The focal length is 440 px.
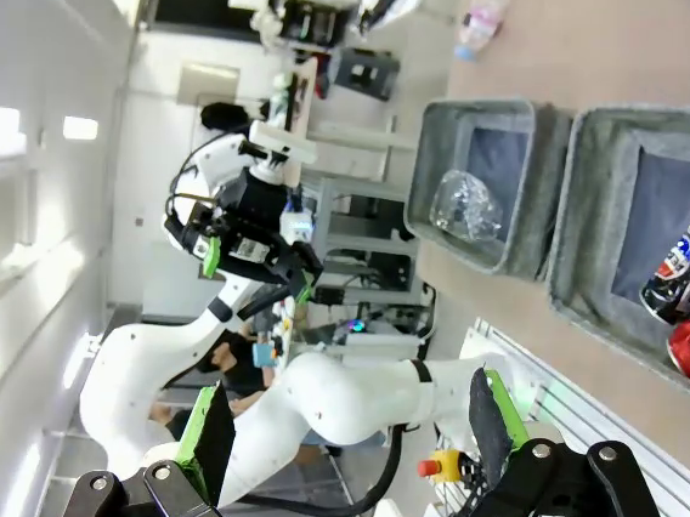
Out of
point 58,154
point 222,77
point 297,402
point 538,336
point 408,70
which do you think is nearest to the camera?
point 538,336

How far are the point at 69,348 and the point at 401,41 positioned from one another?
3905 millimetres

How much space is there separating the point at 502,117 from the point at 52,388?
4.008 metres

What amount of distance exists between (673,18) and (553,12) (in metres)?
0.205

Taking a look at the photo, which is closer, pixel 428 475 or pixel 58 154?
pixel 428 475

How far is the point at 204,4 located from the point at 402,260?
369.6 cm

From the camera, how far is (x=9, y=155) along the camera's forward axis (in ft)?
7.427

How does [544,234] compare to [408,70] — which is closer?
[544,234]

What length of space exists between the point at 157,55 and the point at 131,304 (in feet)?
9.405

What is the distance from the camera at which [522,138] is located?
22.55 inches

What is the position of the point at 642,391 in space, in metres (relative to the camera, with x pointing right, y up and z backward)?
(0.315, -0.137, -0.379)

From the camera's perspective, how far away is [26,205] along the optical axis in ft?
8.551

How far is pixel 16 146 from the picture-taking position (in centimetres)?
235.0

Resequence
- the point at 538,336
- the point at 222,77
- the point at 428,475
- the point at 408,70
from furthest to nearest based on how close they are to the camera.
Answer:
the point at 222,77, the point at 408,70, the point at 428,475, the point at 538,336

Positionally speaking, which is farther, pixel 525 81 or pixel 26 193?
pixel 26 193

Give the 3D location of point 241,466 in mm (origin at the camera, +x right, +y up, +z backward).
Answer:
(-159, -319, -617)

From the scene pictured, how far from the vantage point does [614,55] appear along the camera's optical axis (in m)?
0.425

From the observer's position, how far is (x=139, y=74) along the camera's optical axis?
4.181 m

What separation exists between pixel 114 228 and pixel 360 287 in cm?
342.8

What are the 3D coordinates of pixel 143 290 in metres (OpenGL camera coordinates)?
(-2.204, -0.345, -4.523)

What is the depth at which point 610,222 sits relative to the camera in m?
0.418

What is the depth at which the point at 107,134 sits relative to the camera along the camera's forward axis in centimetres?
421.3

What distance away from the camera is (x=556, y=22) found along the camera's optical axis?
0.507m
